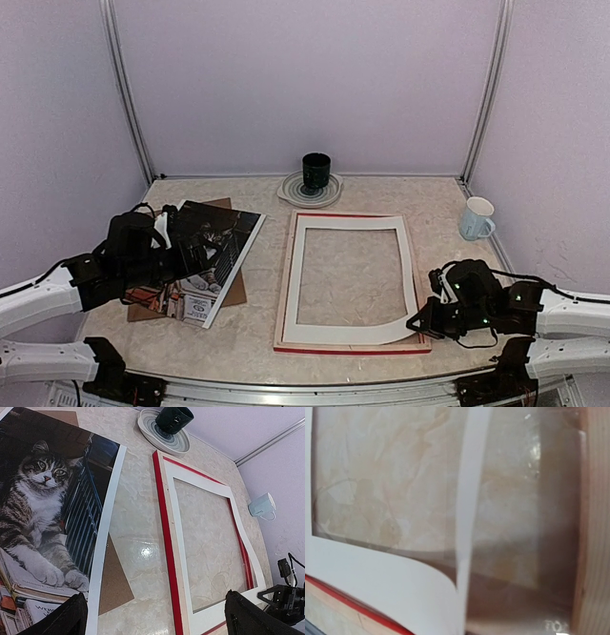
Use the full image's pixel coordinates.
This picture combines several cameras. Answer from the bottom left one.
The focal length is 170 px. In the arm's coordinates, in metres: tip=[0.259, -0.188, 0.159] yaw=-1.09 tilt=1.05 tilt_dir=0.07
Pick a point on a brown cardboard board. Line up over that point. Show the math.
Brown cardboard board: at (114, 582)
Going straight down, the gripper lands at: (93, 598)
Offset right in the picture ≈ 0.031 m
Offset up in the picture ≈ 0.025 m
Picture right, in the arm's axes = (cos(yaw), sin(yaw)) = (cos(-1.09), sin(-1.09)) = (0.462, -0.887)
Picture up, in the arm's axes = (-sin(yaw), cos(yaw)) = (0.887, 0.462)
Move = offset right × picture right + offset up × picture up = 0.031 × (0.462, -0.887) + 0.025 × (0.887, 0.462) = (0.036, -0.016) m
Target = tip + move = (0.259, -0.188) + (0.036, -0.016) = (0.295, -0.204) m
Distance to move = √(0.036² + (-0.016)²) = 0.039 m
Lined up already (within 0.02 m)? 0.039 ≥ 0.02, so no
